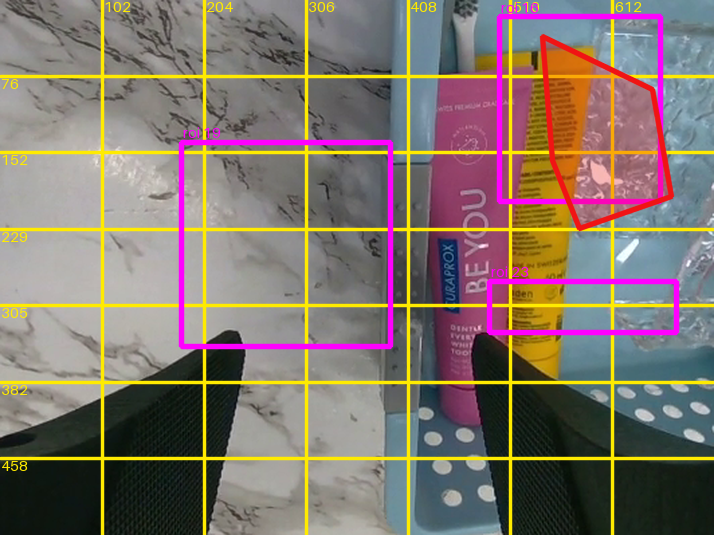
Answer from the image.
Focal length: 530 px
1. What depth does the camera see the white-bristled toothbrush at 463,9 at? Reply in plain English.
Depth: 18.0 centimeters.
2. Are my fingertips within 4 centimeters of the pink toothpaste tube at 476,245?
no
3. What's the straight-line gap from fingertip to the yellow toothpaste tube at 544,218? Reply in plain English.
Something like 10.4 centimeters.
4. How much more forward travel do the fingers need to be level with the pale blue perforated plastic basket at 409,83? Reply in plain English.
2.6 centimeters along the approach axis.
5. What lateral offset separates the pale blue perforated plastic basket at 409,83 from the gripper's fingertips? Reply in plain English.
Approximately 1.3 centimeters to the right.
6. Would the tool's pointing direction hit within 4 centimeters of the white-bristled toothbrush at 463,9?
no
